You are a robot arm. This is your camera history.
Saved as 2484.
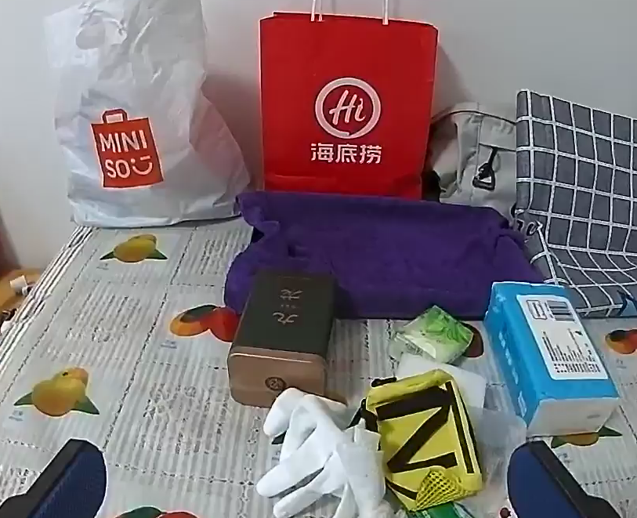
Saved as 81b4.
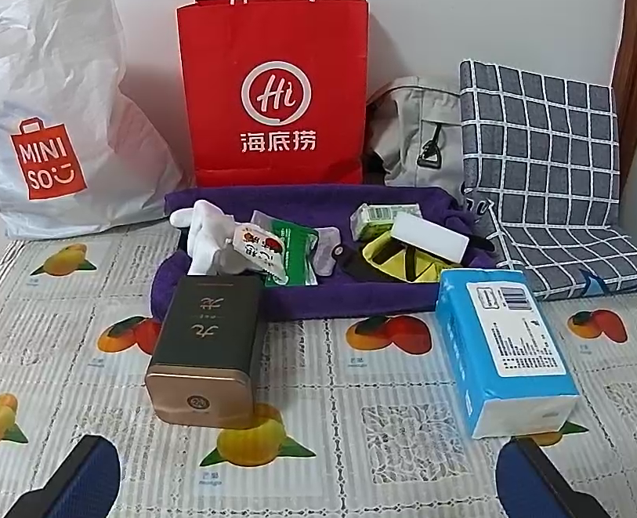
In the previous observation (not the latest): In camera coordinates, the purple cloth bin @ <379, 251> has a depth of 609 millimetres.
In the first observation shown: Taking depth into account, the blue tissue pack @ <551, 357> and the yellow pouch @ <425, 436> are 143 millimetres apart.
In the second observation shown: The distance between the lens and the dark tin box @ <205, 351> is 353 millimetres.
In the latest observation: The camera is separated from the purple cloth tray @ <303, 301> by 460 millimetres.
